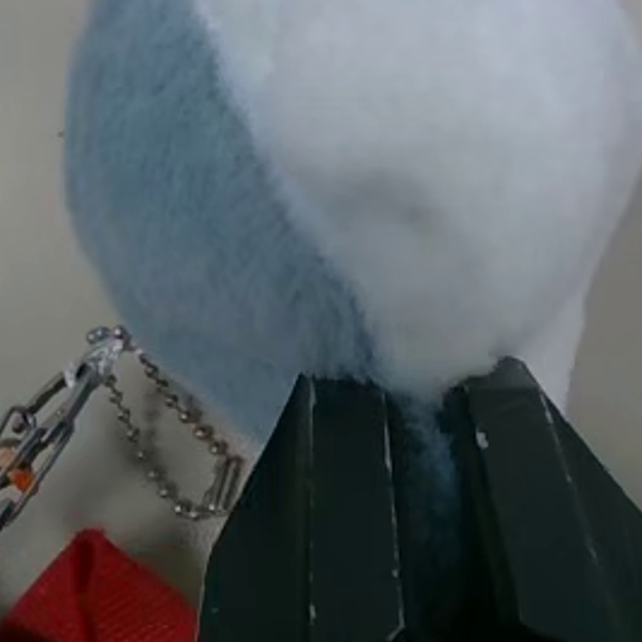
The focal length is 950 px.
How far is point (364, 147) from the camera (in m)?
0.08
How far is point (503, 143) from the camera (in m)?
0.08
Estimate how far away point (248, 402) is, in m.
0.09
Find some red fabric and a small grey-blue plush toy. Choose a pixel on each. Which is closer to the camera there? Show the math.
Red fabric: at (99, 628), depth ≈ 13.0 cm
Small grey-blue plush toy: at (361, 104), depth ≈ 7.7 cm
Comparison: 7.7 < 13.0
Answer: small grey-blue plush toy
